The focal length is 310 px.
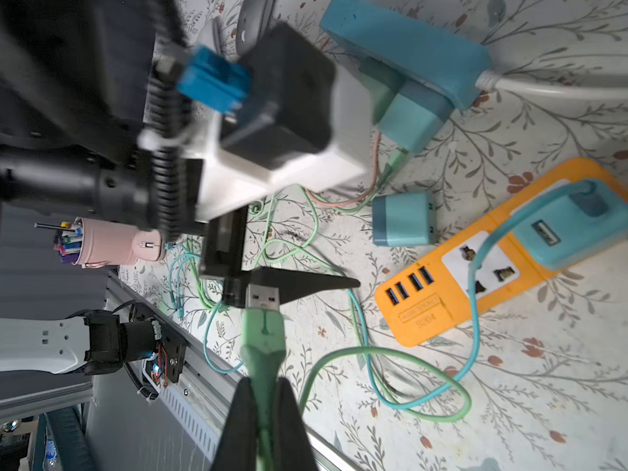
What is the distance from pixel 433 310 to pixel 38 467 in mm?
1149

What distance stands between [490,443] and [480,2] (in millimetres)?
318

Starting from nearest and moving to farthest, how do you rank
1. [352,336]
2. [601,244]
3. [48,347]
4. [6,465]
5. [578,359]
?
1. [601,244]
2. [578,359]
3. [352,336]
4. [48,347]
5. [6,465]

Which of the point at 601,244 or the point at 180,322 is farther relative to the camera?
the point at 180,322

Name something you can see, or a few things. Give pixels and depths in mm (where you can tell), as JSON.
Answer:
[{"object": "orange power strip", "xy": [433, 284], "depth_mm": 245}, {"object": "green USB cable", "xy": [262, 332]}]

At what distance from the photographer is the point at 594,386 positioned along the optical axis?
0.217 meters

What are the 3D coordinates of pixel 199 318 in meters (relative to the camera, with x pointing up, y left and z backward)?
(-0.124, 0.184, -0.473)

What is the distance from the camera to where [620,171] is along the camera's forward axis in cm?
21.7

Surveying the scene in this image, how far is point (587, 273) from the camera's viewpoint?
0.222 metres

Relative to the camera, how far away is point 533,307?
0.775ft

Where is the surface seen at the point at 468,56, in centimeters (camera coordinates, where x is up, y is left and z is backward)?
(11.5, -10.3, -22.4)

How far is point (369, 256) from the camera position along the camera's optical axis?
0.310 metres

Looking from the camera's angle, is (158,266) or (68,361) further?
(158,266)

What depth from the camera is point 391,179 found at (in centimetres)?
30.2

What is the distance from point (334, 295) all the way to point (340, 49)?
10.12 inches

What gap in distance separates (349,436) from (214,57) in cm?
32.5

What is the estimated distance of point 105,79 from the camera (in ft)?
0.338

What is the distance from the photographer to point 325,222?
13.55 inches
